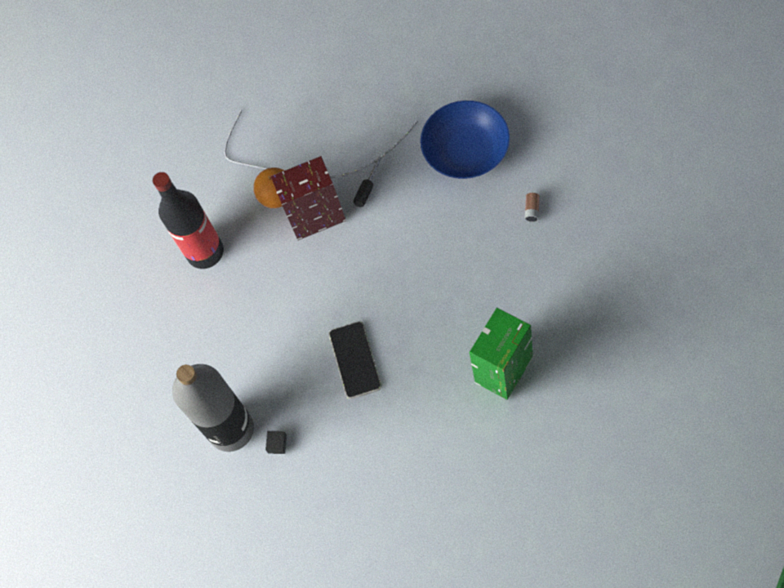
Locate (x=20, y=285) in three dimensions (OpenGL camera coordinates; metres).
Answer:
(-0.730, 0.017, -2.533)

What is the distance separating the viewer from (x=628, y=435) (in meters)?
2.27

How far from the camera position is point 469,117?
2537 mm

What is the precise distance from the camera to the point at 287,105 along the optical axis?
8.587ft

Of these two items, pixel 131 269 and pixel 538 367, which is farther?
pixel 131 269

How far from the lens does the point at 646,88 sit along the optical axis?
253.3 centimetres

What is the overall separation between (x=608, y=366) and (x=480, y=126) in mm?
549

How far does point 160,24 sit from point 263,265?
2.033ft

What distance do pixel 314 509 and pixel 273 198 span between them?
602mm

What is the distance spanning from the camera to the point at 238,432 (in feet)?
7.50

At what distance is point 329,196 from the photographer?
94.15 inches

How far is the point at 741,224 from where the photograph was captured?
2398mm

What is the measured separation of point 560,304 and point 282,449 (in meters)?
0.57

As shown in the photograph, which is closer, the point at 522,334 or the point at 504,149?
the point at 522,334

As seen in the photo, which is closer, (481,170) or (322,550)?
(322,550)

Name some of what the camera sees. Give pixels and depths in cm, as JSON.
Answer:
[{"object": "bowl", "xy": [465, 139], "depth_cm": 253.3}]

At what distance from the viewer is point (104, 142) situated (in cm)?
263.6

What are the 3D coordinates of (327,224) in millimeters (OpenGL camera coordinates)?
(-125, 134, -2481)
